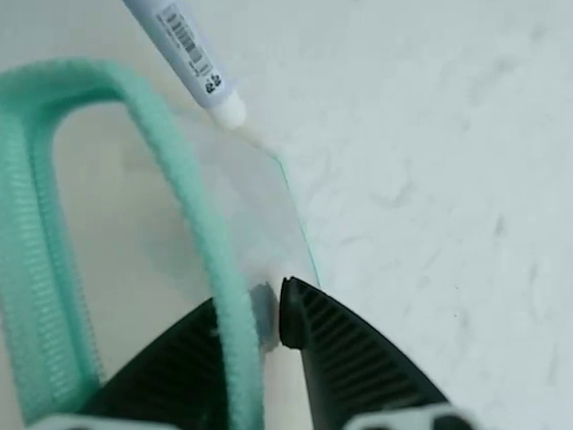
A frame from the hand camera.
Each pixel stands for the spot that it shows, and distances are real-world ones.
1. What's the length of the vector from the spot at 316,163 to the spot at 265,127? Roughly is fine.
4 centimetres.
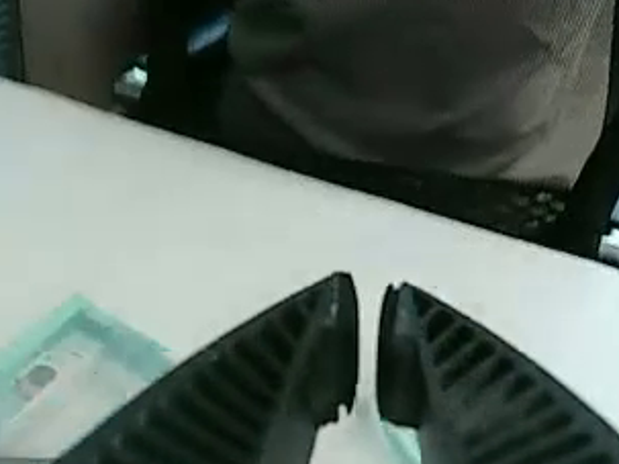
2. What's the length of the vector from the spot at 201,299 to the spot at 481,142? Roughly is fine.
45 centimetres.
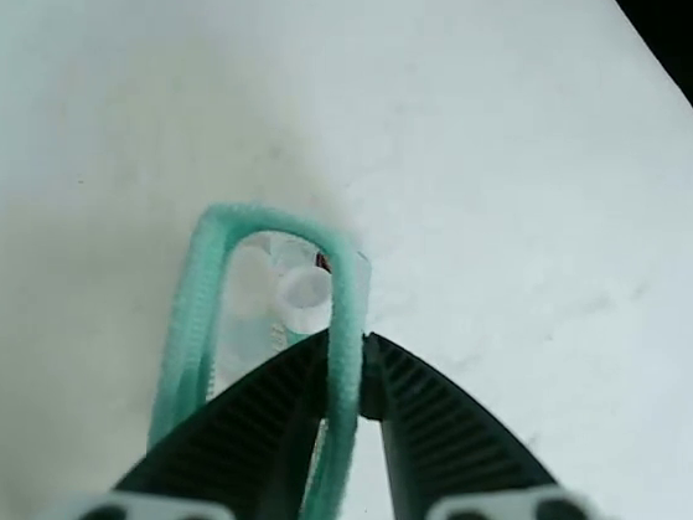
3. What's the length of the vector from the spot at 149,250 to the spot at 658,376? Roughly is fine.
30 centimetres.
